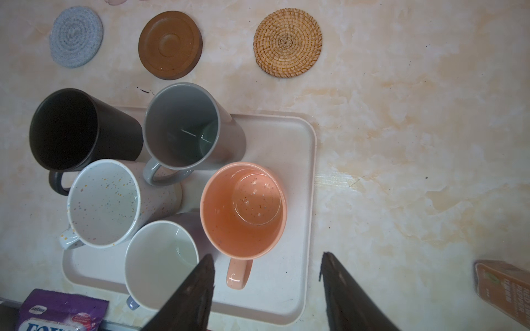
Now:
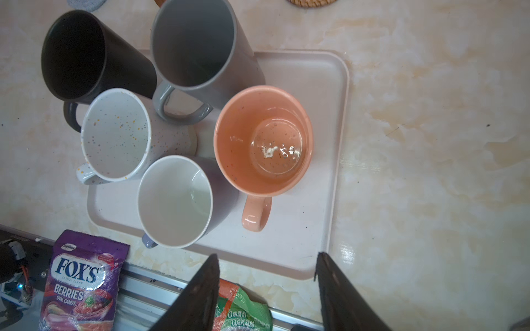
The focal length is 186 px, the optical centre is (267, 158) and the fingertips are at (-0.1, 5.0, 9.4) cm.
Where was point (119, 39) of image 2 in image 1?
[109, 110]
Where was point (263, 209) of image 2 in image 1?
[246, 268]
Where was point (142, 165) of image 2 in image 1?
[130, 231]
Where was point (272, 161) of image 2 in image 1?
[253, 211]
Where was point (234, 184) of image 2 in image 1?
[219, 248]
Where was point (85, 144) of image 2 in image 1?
[71, 211]
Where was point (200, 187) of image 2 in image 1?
[183, 237]
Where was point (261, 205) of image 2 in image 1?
[244, 264]
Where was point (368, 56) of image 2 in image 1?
[331, 119]
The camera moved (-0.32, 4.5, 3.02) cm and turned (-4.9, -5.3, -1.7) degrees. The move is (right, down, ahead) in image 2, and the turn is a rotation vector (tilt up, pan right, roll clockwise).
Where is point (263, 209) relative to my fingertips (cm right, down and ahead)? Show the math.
Match in image 1: (246, 268)
Lens distortion: small, but non-square pixels can throw off triangulation
Depth by eye: about 17.1 cm
Right of the camera: about -0.3 cm
Down from the camera: about 4.4 cm
Offset = (right, down, depth) - fingertips = (-0.3, 4.4, 17.1) - (-0.1, 5.0, 9.4) = (-0.2, -0.6, 7.7) cm
Is that point where the fingertips would close? no
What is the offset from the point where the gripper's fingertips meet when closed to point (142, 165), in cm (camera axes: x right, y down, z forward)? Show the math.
Match in image 1: (130, 231)
Lens distortion: small, but non-square pixels can throw off triangulation
Depth by eye: about 18.3 cm
Right of the camera = (x - centre x) * depth / focal length = (142 - 267) * 18.3 / 186 = -12.3 cm
Down from the camera = (y - centre y) * depth / focal length = (165 - 158) * 18.3 / 186 = 0.7 cm
Offset = (right, down, depth) - fingertips = (-12.3, 0.7, 18.3) - (-0.1, 5.0, 9.4) = (-12.2, -4.3, 8.9) cm
Is that point where the fingertips would close? no
